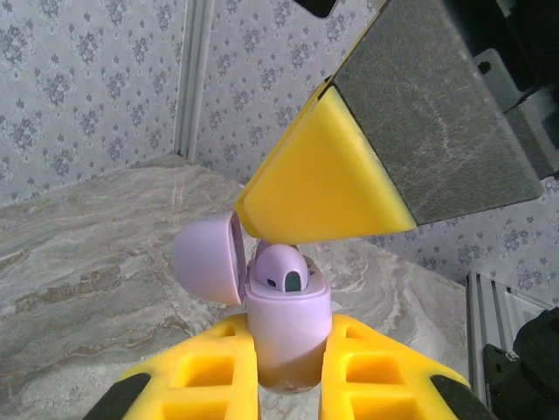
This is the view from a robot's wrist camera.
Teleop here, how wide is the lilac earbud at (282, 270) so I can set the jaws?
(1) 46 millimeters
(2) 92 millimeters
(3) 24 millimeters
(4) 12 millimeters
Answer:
(4) 12 millimeters
